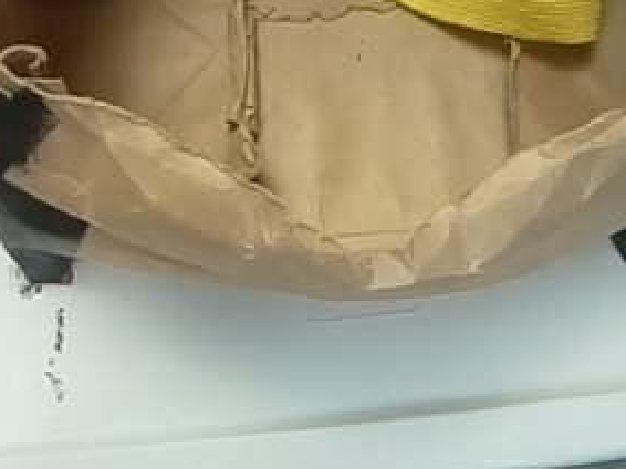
The white lid located at (348, 368): more than 580 mm from the lens or not?
no

Are the camera and the spot at (523, 388) separated by more than 120 mm?
yes

Depth estimate for the spot at (293, 21), please. Use a full sentence.
From where the picture was taken, the spot at (293, 21) is about 297 mm away.

Kindly provide the distance between the white lid located at (348, 368) and the spot at (293, 21). Use a full sentence.
Measured in 3D, the distance from the white lid located at (348, 368) to the spot at (293, 21) is 138 mm.

If I'm looking through this camera, how far away is the spot at (428, 127)? Use a full sentence.
The depth of the spot at (428, 127) is 291 mm.

Depth to the spot at (324, 337), please. Use a full sentence.
The z-distance from the camera to the spot at (324, 337) is 275 mm.

